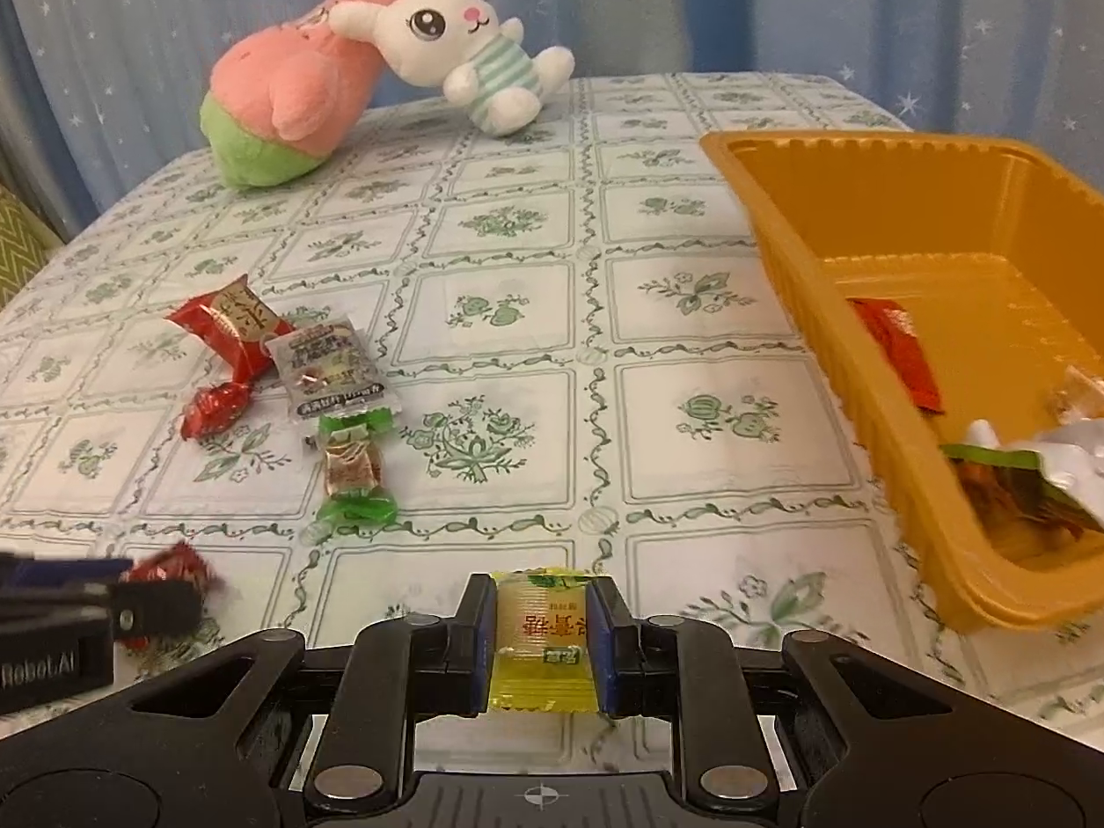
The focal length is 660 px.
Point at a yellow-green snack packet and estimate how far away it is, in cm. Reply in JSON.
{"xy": [539, 662], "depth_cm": 12.3}
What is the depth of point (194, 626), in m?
0.190
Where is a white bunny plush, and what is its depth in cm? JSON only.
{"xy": [442, 33], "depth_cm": 43.1}
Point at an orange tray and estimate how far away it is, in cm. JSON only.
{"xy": [1023, 276], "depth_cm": 28.4}
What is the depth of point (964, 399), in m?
0.228
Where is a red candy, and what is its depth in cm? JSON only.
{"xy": [216, 407], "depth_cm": 26.3}
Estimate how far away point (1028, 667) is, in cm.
14.6
